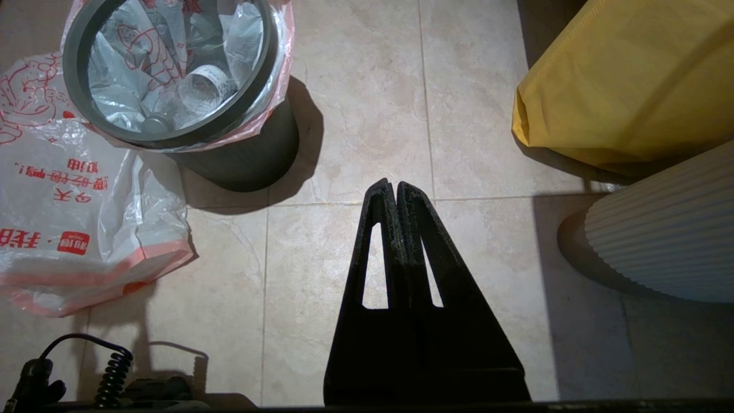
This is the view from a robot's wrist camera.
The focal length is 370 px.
range to the point at (464, 83) - 72.2 cm.
estimated depth of the point at (628, 39) - 43.7 cm.
est. distance the point at (66, 273) to the point at (84, 382) - 21.4 cm.
distance from camera to the point at (637, 162) - 60.6 cm.
excess range of the point at (572, 154) relative to the point at (66, 273) - 10.0 cm.
the point at (464, 83) ↔ the point at (628, 39) distance - 31.3 cm.
lens-to-point at (392, 131) distance - 70.9 cm.
depth at the point at (84, 382) - 61.7 cm.
